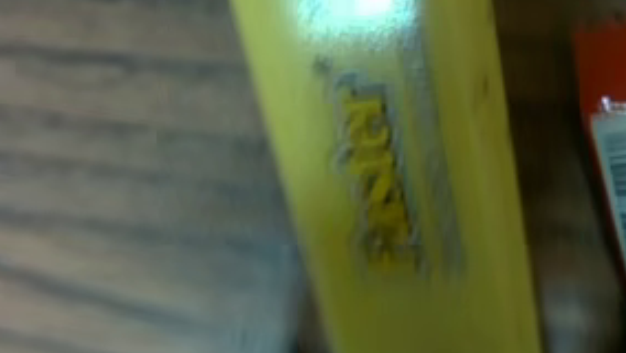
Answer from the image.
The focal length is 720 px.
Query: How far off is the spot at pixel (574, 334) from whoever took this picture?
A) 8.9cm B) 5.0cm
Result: A
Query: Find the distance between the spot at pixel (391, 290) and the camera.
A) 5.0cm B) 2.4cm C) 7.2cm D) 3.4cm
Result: C
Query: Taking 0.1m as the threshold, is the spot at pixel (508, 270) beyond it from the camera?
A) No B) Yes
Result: A
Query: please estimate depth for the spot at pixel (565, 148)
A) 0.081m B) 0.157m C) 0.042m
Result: A
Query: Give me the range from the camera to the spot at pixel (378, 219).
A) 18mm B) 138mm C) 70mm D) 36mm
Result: C
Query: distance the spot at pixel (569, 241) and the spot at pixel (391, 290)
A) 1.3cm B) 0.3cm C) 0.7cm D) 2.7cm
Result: D
